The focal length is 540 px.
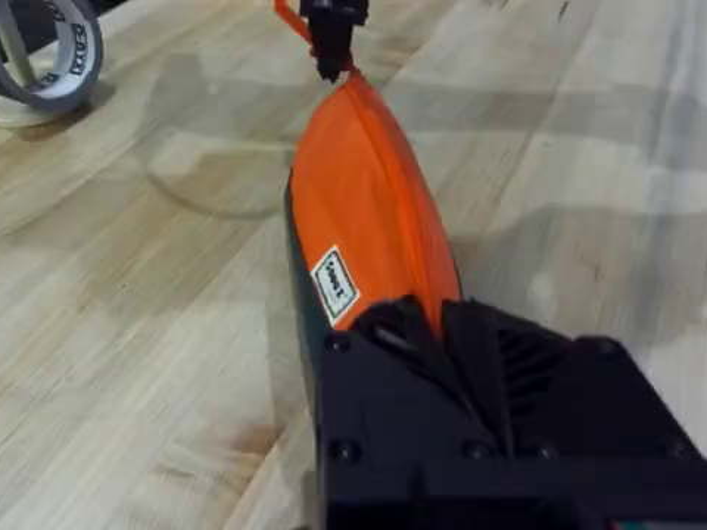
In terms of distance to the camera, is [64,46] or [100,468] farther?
[64,46]

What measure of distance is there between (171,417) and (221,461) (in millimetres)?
37

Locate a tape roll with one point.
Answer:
(25, 49)

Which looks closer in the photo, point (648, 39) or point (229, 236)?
point (229, 236)

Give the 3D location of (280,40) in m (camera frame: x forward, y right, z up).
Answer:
(0.535, -0.074, 0.225)

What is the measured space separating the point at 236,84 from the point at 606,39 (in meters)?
0.382

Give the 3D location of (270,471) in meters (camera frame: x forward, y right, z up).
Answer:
(0.260, -0.041, -0.102)

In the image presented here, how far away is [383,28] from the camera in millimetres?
563

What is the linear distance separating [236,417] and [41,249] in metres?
0.181

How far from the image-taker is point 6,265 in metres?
0.327

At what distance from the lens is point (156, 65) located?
491mm

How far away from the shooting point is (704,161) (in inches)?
17.75

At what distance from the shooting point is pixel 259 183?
15.59 inches

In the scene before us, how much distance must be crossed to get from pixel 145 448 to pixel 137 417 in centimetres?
1.8

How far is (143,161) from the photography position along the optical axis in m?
0.403

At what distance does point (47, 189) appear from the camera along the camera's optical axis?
37.4cm

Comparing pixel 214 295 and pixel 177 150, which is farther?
pixel 177 150

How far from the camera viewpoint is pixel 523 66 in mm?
529
